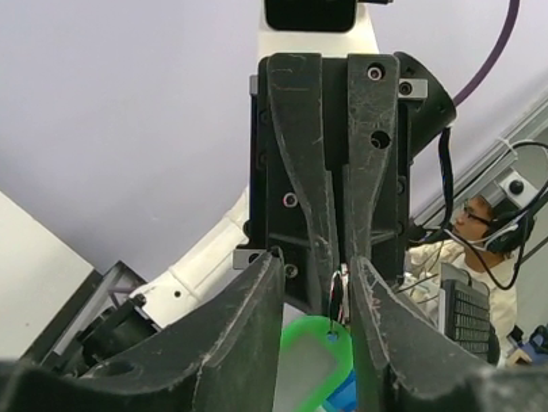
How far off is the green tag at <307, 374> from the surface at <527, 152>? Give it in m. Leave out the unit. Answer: 0.772
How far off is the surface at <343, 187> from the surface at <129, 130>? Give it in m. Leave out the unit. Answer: 0.707
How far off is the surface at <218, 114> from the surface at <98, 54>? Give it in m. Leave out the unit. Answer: 0.194
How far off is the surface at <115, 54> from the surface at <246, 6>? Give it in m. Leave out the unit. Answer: 0.208
